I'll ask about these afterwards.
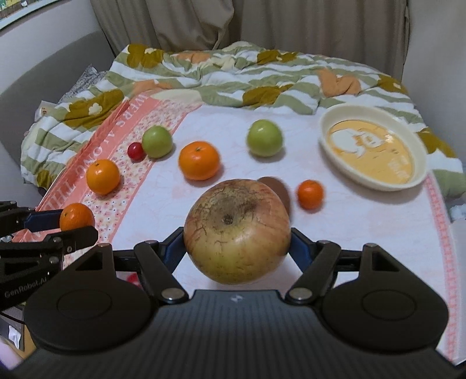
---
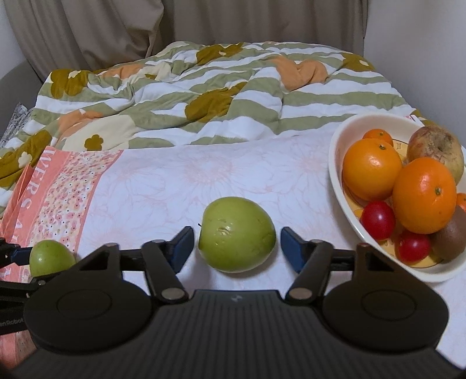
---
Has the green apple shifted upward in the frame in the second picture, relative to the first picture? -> no
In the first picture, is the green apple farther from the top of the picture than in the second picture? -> no
